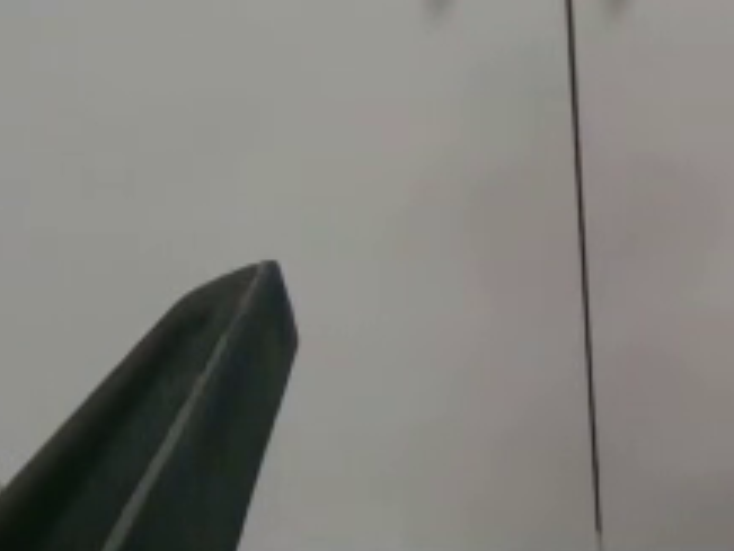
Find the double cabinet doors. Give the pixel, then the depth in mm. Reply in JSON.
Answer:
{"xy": [576, 126], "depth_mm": 536}

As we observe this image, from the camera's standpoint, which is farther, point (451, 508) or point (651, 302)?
point (451, 508)

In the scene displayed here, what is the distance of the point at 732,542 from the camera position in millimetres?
703

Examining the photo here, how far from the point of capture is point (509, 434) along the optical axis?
67.0 cm

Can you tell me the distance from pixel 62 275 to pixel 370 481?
0.218 meters

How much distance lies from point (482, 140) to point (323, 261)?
117 millimetres

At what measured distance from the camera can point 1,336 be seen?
67.5 cm

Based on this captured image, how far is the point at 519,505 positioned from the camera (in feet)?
2.327

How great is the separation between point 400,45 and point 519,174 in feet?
0.283

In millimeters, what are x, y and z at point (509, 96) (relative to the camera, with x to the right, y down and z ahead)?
(68, -85, 529)

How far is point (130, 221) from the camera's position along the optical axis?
61.0cm

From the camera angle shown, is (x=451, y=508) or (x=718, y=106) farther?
(x=451, y=508)

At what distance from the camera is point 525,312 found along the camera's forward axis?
2.000ft

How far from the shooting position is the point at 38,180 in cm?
60.4

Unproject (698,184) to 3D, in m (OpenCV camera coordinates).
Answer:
(0.166, -0.047, 0.541)

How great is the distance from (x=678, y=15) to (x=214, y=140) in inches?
9.11

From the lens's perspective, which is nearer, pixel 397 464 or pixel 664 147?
pixel 664 147

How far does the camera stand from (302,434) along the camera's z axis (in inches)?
27.31
